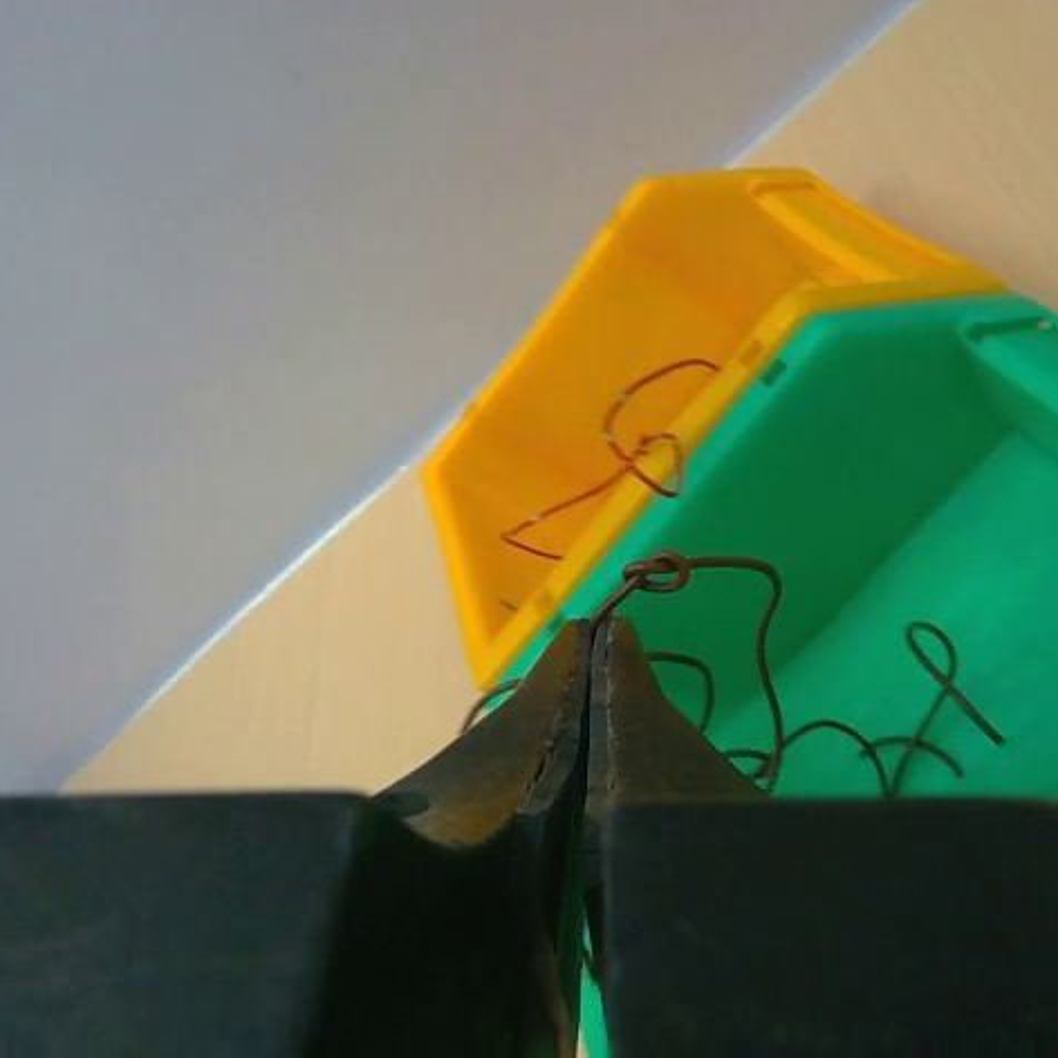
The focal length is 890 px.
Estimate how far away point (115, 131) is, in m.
0.377
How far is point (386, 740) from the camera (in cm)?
44.9
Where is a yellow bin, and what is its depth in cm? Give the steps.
Position in the image: (707, 267)
Opposite edges: (438, 532), (857, 206)
Size in pixels = √((857 - 438)² + (532 - 206)²) = 531 px
Actual size ≈ 18.2 cm
Distance = focal length · actual size / size in pixels = 890 · 18.2 / 531 = 30.5 cm
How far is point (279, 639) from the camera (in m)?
0.612
